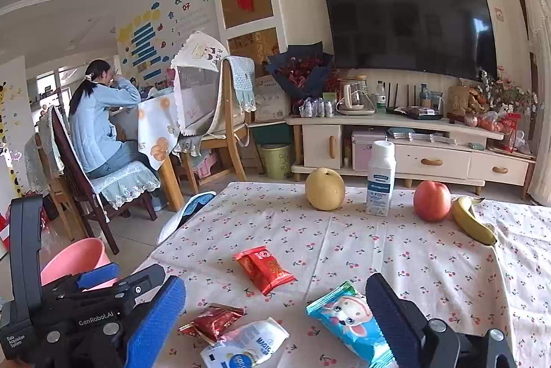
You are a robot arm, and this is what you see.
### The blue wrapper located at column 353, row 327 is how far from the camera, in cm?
Around 21.9 cm.

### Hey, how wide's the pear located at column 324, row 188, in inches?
Just about 3.1 in.

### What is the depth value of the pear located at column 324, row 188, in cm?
About 43.0 cm from the camera.

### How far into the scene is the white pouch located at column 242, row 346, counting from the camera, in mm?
Maybe 220 mm.

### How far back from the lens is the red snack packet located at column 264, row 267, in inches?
Approximately 12.7 in.

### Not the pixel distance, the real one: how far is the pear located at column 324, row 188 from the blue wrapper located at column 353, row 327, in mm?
~268 mm

